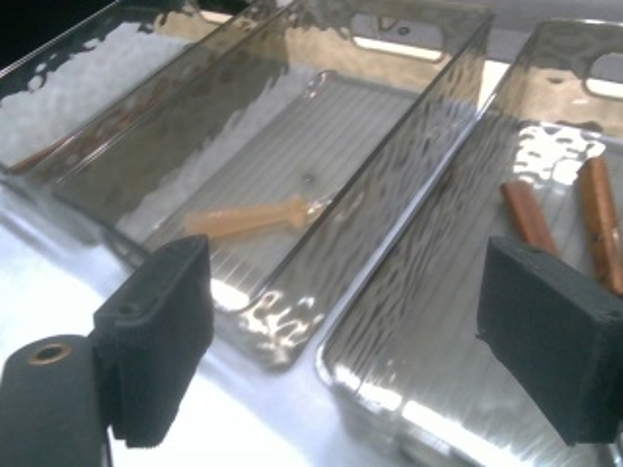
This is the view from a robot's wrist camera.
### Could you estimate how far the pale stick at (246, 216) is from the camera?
Approx. 28.5 cm.

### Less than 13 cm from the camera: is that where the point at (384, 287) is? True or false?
False.

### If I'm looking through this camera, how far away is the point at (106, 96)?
Approx. 43.0 cm.

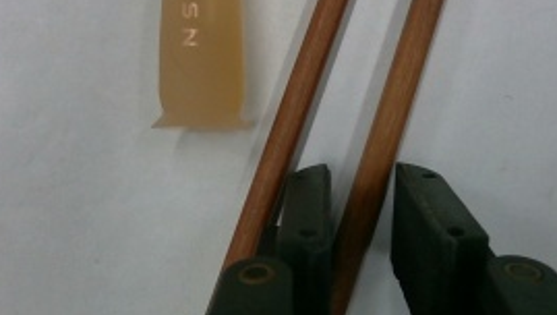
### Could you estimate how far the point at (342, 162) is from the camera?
Approx. 10.9 cm.

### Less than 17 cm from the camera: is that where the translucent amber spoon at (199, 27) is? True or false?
True.

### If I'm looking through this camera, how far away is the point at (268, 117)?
Approx. 11.0 cm.

